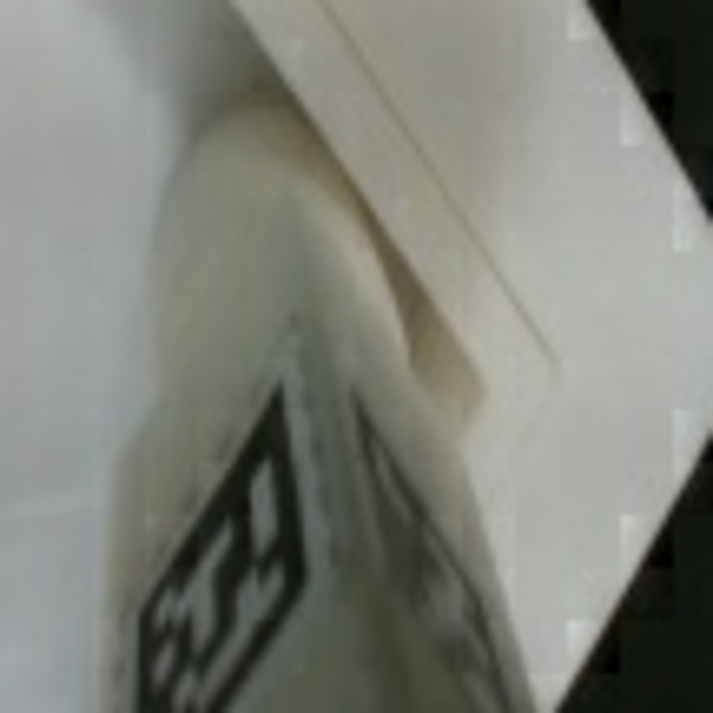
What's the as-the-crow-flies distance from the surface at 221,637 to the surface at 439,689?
20 mm

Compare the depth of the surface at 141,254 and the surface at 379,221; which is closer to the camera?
the surface at 379,221

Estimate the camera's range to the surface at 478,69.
127 mm

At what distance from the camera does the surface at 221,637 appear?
87 mm

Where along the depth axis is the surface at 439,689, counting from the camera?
77 mm

